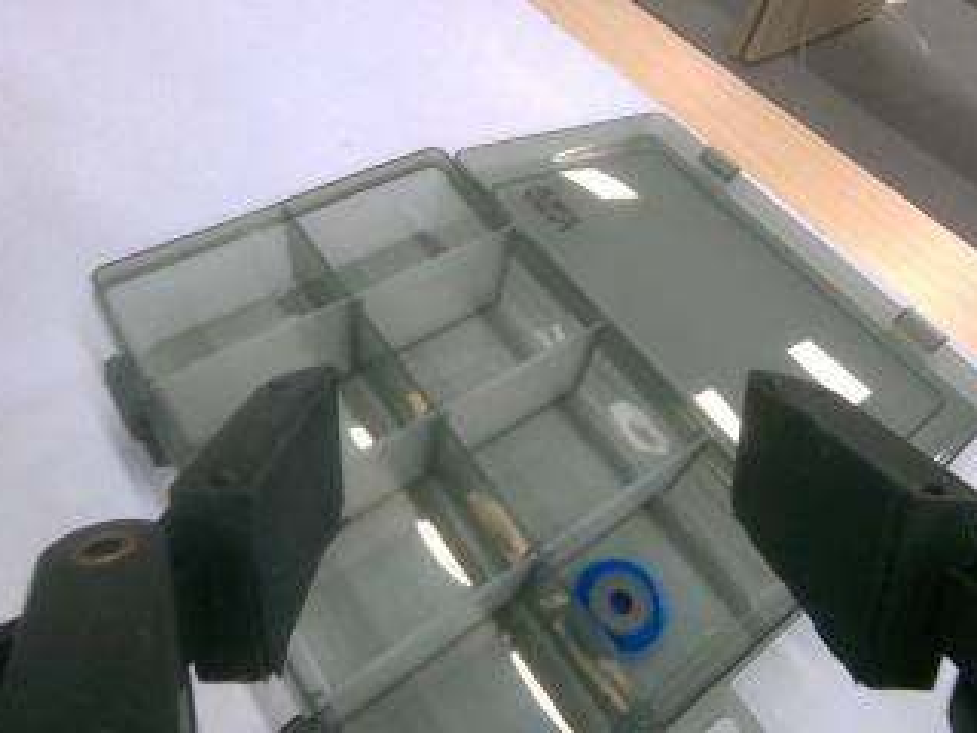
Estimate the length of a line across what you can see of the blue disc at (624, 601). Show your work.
True size ≈ 2.8 cm
Opposite edges: (595, 564), (656, 640)
Size in the image = √((656 - 595)² + (640 - 564)²) = 97 px
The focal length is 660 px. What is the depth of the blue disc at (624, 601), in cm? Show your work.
Distance from the camera = focal length · true size / size in the image = 660 · 2.8 / 97 = 19.1 cm
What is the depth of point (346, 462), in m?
0.18
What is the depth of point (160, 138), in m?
0.29
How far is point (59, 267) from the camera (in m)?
0.25
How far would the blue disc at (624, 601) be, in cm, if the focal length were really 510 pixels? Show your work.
Distance from the camera = focal length · true size / size in the image = 510 · 2.8 / 97 = 14.7 cm
